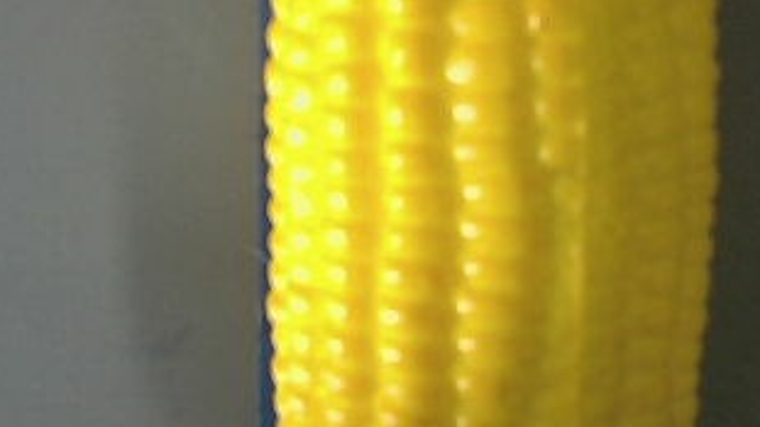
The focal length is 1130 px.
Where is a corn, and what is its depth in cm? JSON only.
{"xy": [489, 71], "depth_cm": 11.3}
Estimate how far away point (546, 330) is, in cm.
11.8
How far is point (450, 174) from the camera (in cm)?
11.5
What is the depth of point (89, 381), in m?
0.165
